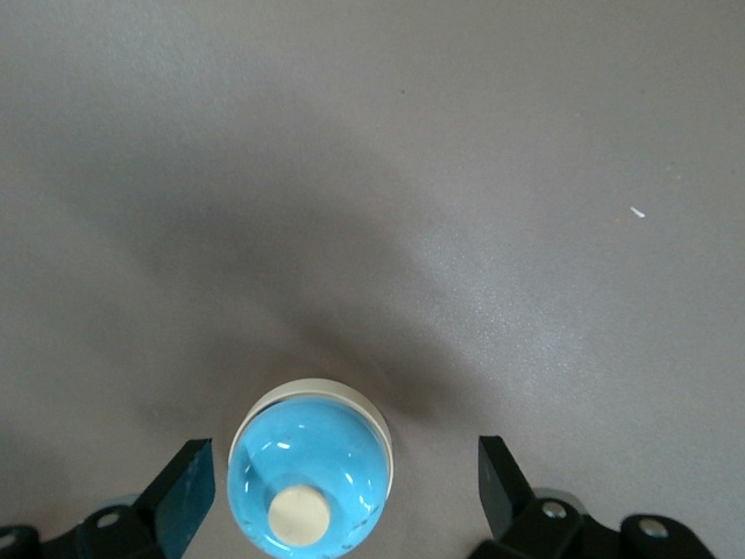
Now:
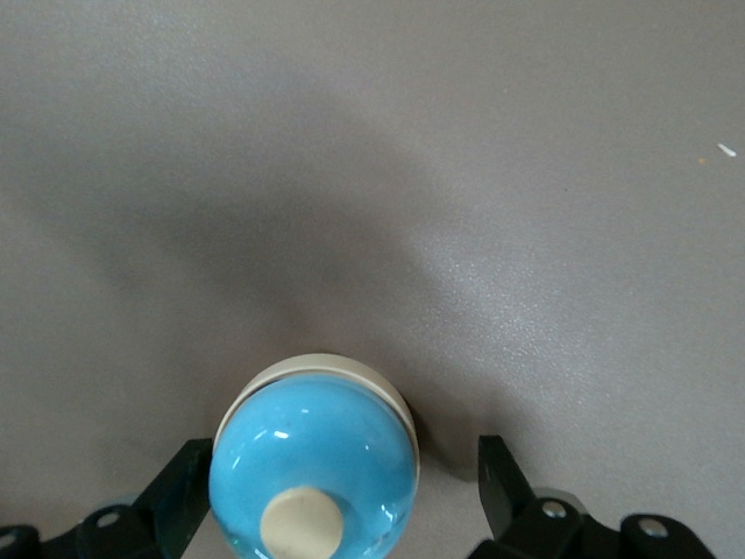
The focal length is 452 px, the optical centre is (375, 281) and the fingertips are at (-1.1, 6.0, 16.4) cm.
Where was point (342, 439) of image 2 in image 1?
[330, 448]
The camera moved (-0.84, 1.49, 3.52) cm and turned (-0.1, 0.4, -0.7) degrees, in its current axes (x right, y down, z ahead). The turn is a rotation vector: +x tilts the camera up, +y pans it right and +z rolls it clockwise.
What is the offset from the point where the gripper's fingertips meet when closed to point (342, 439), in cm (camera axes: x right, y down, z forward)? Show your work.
In image 1: (330, 448)
Lens distortion: small
Without the rotation = (330, 448) rotated by (0.1, -0.4, 0.7) degrees = (325, 447)
Shift in x = 325 − 342 = -17 px
Pixels from centre = 325 − 375 = -50 px
Depth = (focal length × move right − pixels from centre × move ahead) ÷ shift = (452 × (-0.84) − (-50) × 3.52) ÷ (-17) = (-379.68 − (-176)) ÷ (-17) = -203.68 ÷ (-17) = 12.0 cm
Right of the camera = (x − centre x) × depth ÷ focal length = (342 − 375) × 12.0 ÷ 452 = -0.9 cm
Down from the camera = (y − centre y) × depth ÷ focal length = (439 − 281) × 12.0 ÷ 452 = 4.2 cm
Offset = (right, down, depth) − fingertips = (-0.9, 4.2, 12.0) − (-1.1, 6.0, 16.4) = (0.2, -1.8, -4.4) cm
If I closed now, would that point be between the fingertips? no
